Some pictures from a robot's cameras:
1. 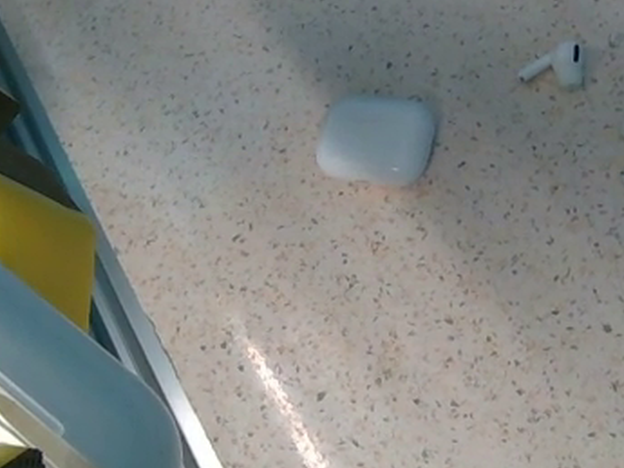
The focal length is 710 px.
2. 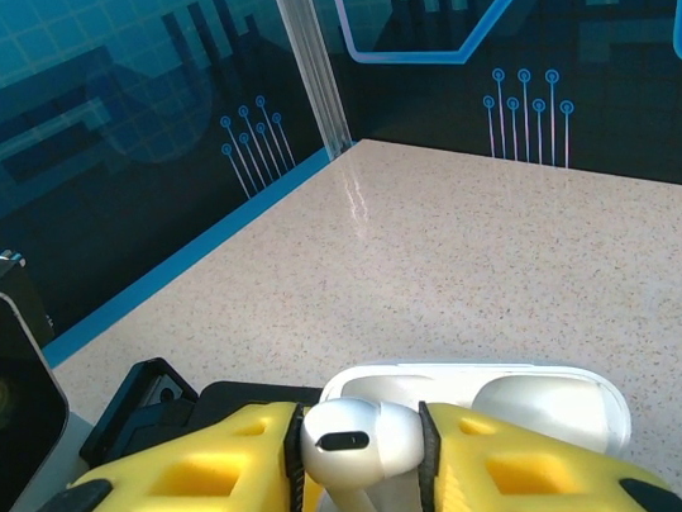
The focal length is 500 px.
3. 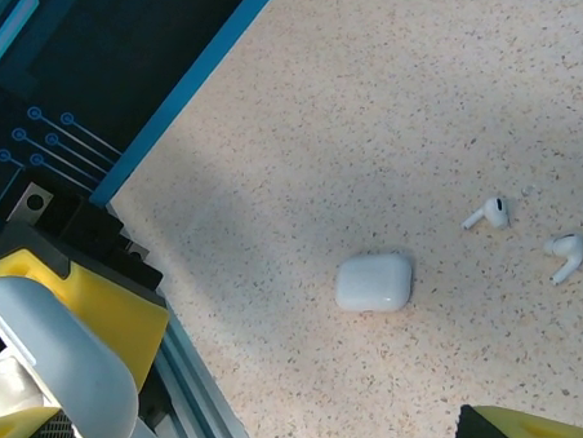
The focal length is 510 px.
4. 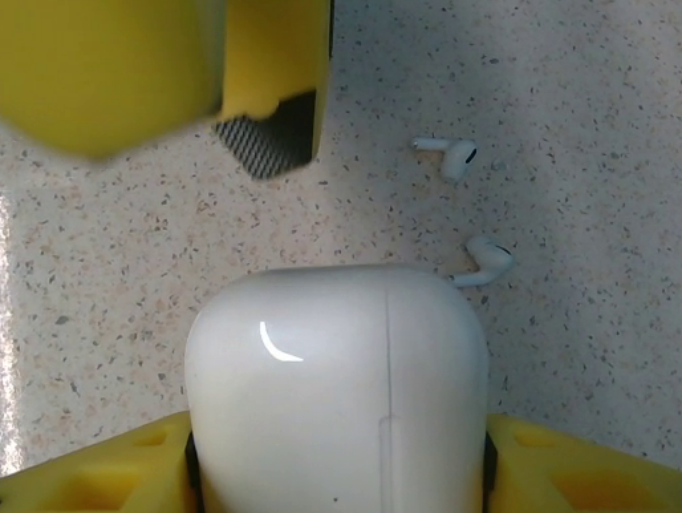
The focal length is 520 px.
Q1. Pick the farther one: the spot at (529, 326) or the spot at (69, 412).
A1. the spot at (529, 326)

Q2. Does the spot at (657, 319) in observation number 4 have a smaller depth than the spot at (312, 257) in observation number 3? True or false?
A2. true

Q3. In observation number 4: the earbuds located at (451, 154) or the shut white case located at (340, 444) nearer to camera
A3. the shut white case

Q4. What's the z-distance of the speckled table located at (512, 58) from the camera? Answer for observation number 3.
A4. about 42.4 cm

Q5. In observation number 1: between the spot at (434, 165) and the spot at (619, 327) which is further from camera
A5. the spot at (434, 165)

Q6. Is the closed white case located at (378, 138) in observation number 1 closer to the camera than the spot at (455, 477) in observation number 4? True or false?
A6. false

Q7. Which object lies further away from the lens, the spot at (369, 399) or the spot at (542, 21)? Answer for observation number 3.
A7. the spot at (542, 21)

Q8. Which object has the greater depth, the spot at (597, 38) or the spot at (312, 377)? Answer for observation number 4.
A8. the spot at (597, 38)

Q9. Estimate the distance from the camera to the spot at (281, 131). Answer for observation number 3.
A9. about 55.0 cm

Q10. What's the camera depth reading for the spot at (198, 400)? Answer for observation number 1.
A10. about 37.7 cm

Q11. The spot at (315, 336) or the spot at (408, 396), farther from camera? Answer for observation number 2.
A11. the spot at (315, 336)

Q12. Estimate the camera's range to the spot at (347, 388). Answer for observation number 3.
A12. about 37.4 cm

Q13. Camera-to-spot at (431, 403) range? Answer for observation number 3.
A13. about 33.7 cm

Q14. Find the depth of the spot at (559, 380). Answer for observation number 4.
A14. about 25.2 cm

